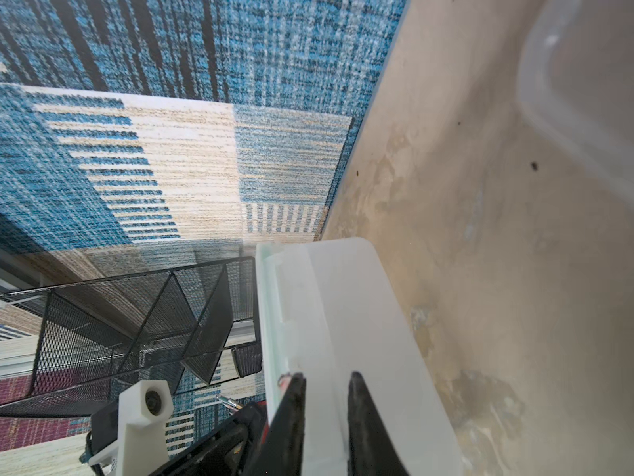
Under 1 m from the camera, the spot at column 25, row 334? Answer: Yep.
camera to the spot at column 578, row 386 distance pls
Use m. A rough figure will do. Number only. Answer: 0.08
Estimate depth: the spot at column 172, row 229. Use m. A rough figure will do. Number only. Answer: 0.37
Estimate the camera's range to the spot at column 153, row 129. Use m. A rough figure will do. Number only. Answer: 0.25
What's farther from the viewpoint: the spot at column 625, row 56 or the spot at column 301, row 128? Answer: spot at column 301, row 128
Give the 3D distance separating the spot at column 25, row 334 and the spot at column 153, row 129. Use m. A rough figure will do. Number only. Answer: 0.57
does the spot at column 399, row 443 exceed 0.1 m in distance from the camera Answer: Nope.
